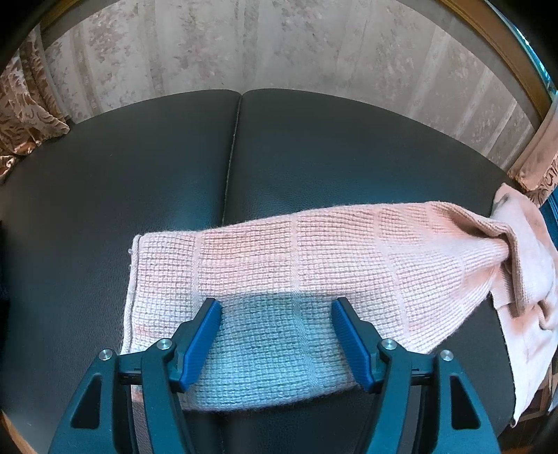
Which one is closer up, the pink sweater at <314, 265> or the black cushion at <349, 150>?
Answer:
the pink sweater
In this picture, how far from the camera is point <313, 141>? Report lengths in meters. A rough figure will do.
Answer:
0.21 meters
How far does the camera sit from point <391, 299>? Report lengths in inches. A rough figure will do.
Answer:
5 inches
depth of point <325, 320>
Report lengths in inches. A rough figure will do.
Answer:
5 inches
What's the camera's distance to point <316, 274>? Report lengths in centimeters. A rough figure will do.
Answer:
13 centimeters
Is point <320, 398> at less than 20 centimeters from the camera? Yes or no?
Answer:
yes
